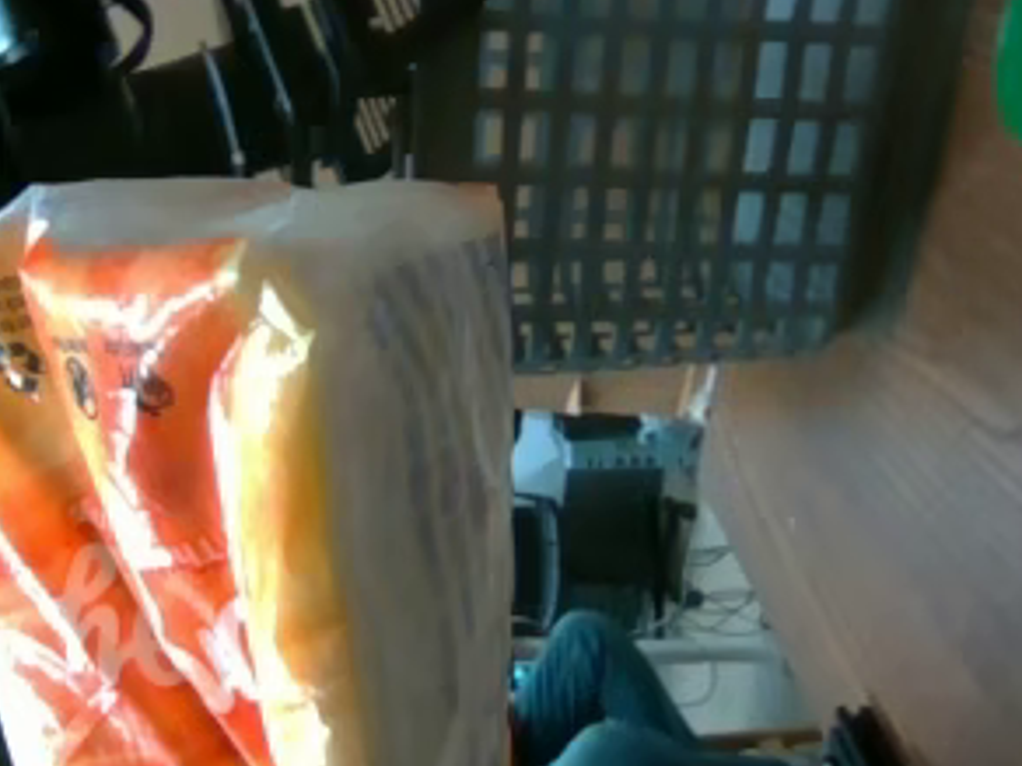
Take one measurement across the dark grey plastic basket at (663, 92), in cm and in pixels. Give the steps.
Physical span ~ 23.5 cm
Edge pixels: (418, 108), (887, 108)
Span in the image = 887 - 418 = 469 px
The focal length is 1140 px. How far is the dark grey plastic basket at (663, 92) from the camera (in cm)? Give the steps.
Depth = focal length * physical span / span in the image = 1140 * 23.5 / 469 = 57.1 cm
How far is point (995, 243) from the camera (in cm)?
52.0
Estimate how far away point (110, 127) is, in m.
0.468
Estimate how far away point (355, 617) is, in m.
0.073
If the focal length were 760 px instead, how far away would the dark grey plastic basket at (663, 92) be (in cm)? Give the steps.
Depth = focal length * physical span / span in the image = 760 * 23.5 / 469 = 38.1 cm
